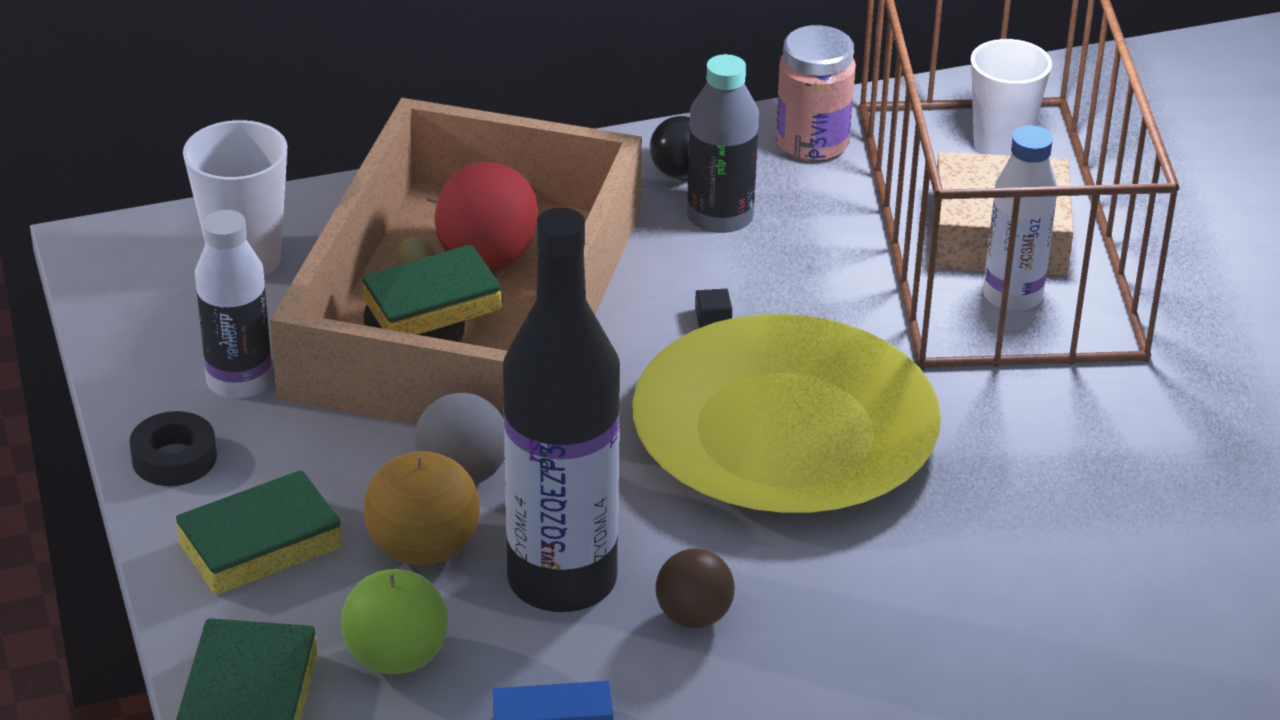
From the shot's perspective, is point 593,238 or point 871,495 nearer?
point 871,495

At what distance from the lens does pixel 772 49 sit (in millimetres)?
2794

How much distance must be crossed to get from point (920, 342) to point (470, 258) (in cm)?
34.8

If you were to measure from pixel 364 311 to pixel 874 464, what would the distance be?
409 millimetres

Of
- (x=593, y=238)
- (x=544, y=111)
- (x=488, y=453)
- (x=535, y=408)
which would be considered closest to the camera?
(x=535, y=408)

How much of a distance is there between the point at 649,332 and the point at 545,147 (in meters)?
0.191

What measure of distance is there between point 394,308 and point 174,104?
2.085 ft

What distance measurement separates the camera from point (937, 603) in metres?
1.900

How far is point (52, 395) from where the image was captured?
2.777 metres

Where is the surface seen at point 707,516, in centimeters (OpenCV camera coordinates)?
(4.8, 11.1, 196.6)

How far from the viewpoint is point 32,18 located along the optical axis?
251.1 centimetres

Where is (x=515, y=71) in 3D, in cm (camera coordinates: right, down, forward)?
(-12.1, -28.2, 271.2)

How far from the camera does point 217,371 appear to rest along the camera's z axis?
80.56 inches

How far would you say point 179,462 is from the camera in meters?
1.973

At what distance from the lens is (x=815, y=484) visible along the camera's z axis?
78.25 inches

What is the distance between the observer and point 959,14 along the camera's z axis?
284.1 cm

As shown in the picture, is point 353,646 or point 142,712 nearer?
point 353,646
